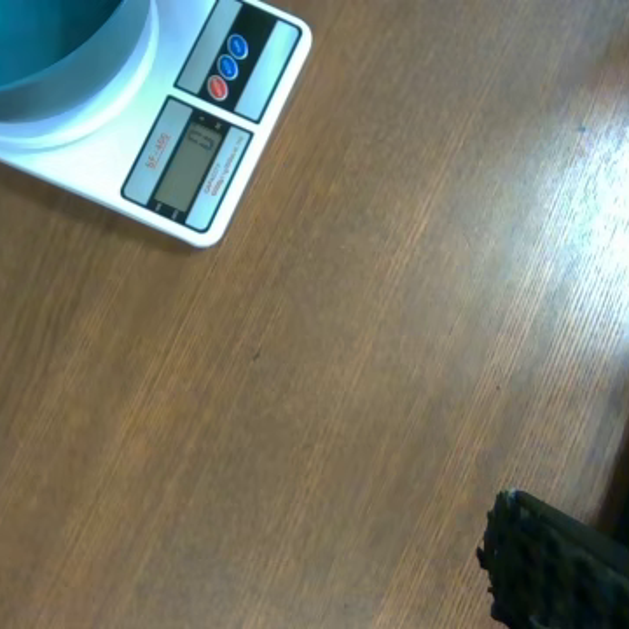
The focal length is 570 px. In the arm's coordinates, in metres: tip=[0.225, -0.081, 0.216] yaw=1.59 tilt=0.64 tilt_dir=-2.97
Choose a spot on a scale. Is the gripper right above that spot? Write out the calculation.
Scale: pixel (152, 149)
Where the gripper would land: (274, 445)
Gap right in the image ≈ -0.070 m
Gap up in the image ≈ 0.167 m
Image right, in the arm's axes = (cos(yaw), sin(yaw)) = (cos(1.59), sin(1.59)) = (-0.019, 1.000)
Image up, in the arm's axes = (-sin(yaw), cos(yaw)) = (-1.000, -0.019)
Move = gap right × image right + gap up × image up = -0.070 × (-0.019, 1.000) + 0.167 × (-1.000, -0.019) = (-0.166, -0.073) m
New position = tip + move = (0.225, -0.081) + (-0.166, -0.073) = (0.059, -0.154) m
Distance to move = √((-0.166)² + (-0.073)²) = 0.181 m
Lined up (within 0.02 m)? 0.181 ≥ 0.02, so no
